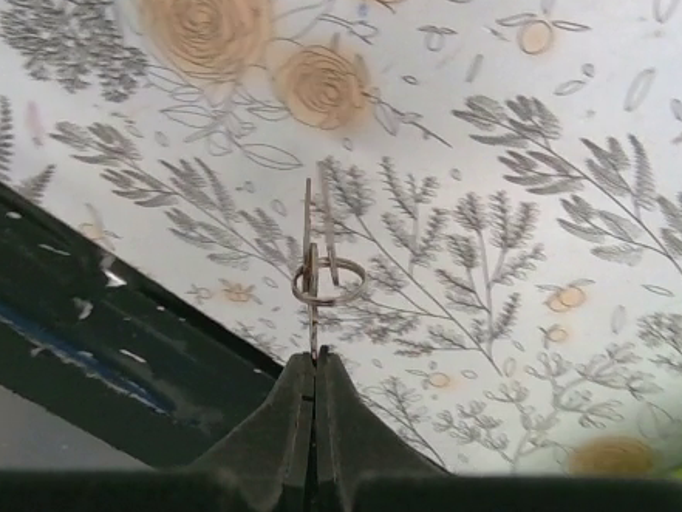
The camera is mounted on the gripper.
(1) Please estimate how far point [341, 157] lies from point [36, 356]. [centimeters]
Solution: 19.6
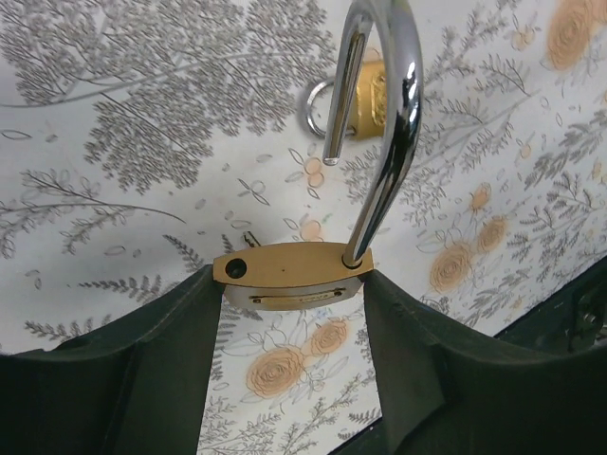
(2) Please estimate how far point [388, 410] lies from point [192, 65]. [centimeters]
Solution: 14.7
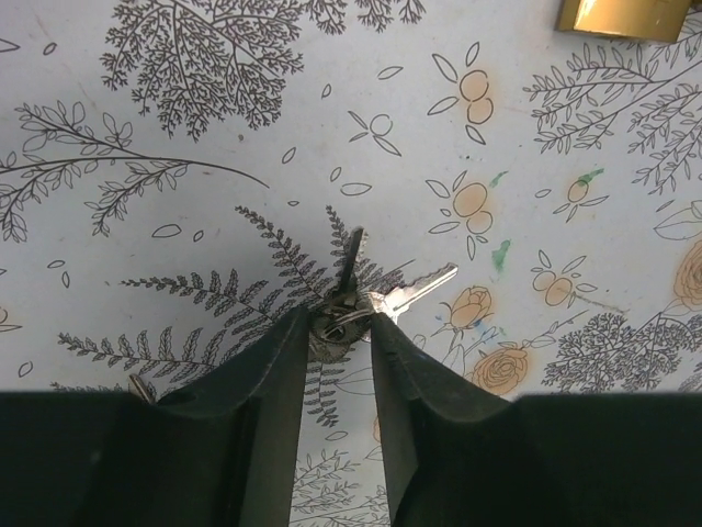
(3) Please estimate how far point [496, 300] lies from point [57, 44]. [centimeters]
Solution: 16.1
